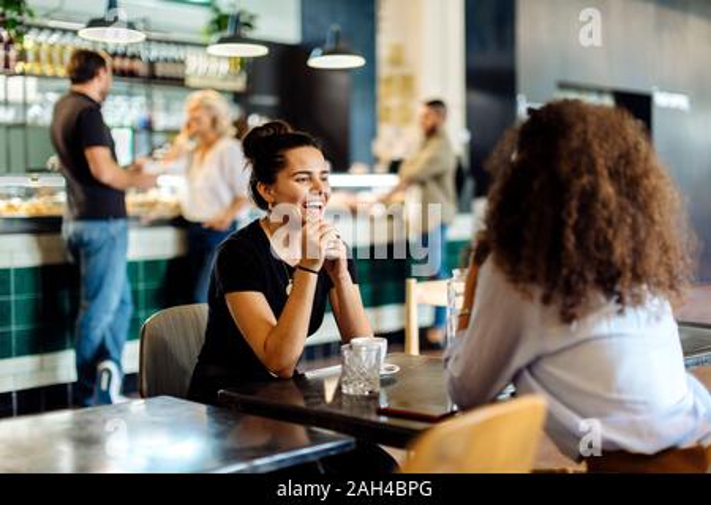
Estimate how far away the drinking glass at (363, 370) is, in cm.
199.8
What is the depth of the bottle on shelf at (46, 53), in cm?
709.4
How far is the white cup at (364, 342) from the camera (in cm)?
201.6
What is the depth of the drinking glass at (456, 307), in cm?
238.7
